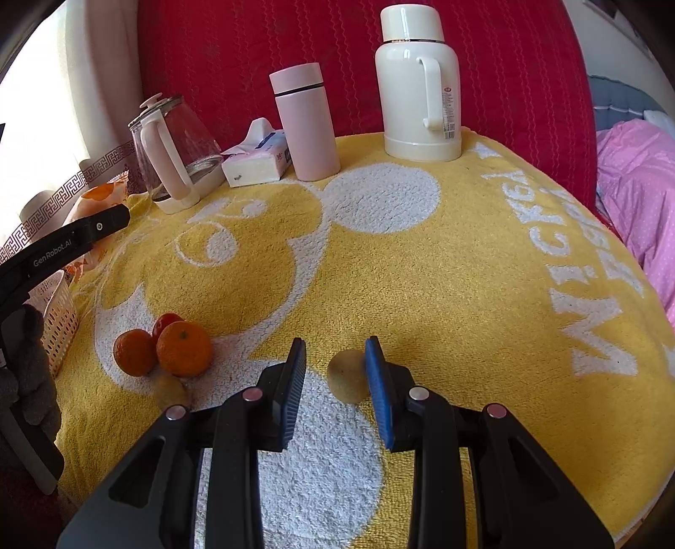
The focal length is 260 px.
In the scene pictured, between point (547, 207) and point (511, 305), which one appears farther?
point (547, 207)

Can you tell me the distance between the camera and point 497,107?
0.57m

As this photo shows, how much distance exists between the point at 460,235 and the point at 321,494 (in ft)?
0.71

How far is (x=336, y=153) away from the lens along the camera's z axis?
1.074ft

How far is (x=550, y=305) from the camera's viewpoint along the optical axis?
5.47 inches

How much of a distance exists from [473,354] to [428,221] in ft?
0.44

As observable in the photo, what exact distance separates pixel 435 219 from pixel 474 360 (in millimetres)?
141

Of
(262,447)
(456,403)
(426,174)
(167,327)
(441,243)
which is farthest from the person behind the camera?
(426,174)

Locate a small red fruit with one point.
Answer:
(167, 323)

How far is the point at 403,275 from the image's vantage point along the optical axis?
18.6 cm

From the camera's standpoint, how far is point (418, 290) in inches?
6.86

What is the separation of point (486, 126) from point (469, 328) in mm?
797

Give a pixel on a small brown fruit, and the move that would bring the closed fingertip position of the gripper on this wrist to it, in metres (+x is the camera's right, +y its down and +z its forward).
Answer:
(347,376), offset (0.004, 0.011, -0.011)

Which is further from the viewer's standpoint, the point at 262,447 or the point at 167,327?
the point at 167,327

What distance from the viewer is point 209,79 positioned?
59.6cm

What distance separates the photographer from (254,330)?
176mm

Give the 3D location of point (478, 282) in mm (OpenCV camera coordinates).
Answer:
(103, 3, 168)

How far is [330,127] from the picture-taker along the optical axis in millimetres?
299

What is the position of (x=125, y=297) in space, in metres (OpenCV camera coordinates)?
(-0.252, 0.024, 0.235)
